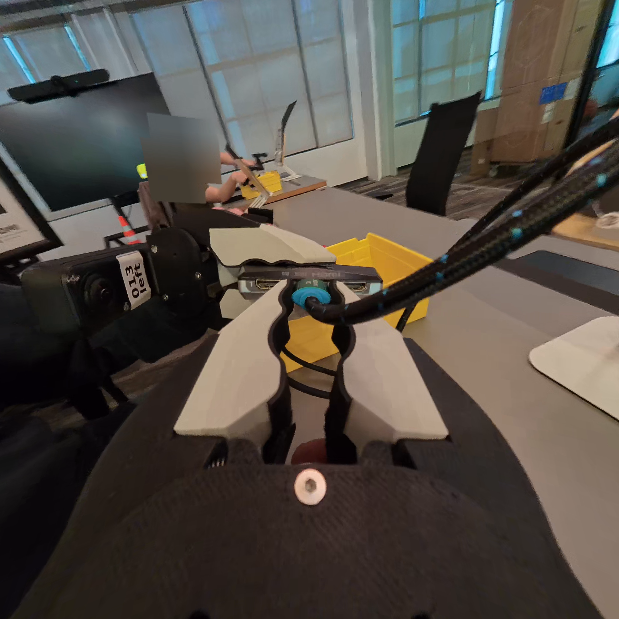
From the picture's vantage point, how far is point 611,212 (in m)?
0.245

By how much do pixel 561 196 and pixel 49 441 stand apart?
41.4 centimetres

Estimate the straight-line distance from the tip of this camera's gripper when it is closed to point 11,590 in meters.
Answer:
0.288

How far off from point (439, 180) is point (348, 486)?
1339 mm

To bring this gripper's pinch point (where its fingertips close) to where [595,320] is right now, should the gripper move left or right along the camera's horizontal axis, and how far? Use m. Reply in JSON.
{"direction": "right", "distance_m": 0.401}

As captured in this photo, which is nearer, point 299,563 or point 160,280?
point 299,563

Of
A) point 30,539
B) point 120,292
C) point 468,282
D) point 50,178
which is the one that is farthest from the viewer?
point 50,178

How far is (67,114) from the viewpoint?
8.747ft

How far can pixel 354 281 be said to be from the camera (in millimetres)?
163

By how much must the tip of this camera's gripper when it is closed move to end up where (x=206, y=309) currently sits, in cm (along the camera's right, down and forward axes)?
(-8.6, 1.5, 6.2)

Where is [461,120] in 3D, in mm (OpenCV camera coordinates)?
(584, -728, 1000)

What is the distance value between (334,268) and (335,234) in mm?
814

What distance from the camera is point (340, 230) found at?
3.156 feet

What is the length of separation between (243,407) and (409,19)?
6.179 metres

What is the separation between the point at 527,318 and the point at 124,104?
3941mm

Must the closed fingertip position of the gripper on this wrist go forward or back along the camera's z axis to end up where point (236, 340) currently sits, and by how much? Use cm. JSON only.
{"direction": "back", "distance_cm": 6.2}

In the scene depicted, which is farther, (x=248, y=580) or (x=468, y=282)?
(x=468, y=282)

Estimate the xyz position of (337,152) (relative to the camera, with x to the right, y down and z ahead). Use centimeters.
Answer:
(51.4, -293.4, 483.9)

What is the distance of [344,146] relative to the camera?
4829 mm

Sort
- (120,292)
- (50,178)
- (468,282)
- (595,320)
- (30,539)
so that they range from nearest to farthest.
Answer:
1. (120,292)
2. (30,539)
3. (595,320)
4. (468,282)
5. (50,178)

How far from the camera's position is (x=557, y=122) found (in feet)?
8.904

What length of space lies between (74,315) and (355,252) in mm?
500

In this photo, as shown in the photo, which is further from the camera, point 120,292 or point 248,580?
point 120,292

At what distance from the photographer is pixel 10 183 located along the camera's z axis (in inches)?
21.48

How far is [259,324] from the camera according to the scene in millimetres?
99

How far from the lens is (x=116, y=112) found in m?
2.760

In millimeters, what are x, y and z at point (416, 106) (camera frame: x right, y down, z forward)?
(1902, -3622, 4635)
